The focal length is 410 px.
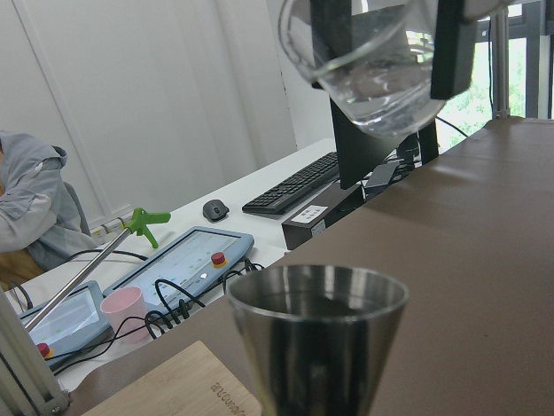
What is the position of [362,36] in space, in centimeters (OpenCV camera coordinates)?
(3.0, -6.0, 14.5)

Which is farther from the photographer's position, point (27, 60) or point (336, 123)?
point (27, 60)

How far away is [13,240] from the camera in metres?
1.04

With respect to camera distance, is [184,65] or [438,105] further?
[184,65]

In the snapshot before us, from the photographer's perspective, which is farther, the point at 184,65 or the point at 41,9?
the point at 184,65

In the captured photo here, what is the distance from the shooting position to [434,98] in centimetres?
14.4

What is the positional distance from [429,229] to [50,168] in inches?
41.86

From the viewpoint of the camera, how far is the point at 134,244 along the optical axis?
1.13 meters

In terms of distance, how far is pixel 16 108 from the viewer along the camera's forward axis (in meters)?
2.05

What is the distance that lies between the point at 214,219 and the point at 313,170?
346mm

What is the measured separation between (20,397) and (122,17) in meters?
2.28

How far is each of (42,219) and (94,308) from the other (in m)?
0.41

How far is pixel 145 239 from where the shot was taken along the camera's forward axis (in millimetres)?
1154

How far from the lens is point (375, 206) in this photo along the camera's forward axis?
0.81m

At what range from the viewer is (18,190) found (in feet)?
3.63

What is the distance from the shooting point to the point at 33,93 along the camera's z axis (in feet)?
6.83

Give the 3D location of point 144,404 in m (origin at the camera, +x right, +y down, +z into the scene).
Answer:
(-0.148, 0.219, 0.460)

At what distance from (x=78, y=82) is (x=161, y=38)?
1.807ft

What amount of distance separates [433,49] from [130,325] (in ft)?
2.35

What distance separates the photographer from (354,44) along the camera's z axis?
5.77 inches

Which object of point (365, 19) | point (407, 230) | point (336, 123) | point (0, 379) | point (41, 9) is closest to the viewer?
point (365, 19)

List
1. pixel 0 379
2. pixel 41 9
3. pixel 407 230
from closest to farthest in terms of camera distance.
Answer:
pixel 0 379 < pixel 407 230 < pixel 41 9

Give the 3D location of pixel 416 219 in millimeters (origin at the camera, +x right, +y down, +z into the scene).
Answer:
(245, 20, 727)
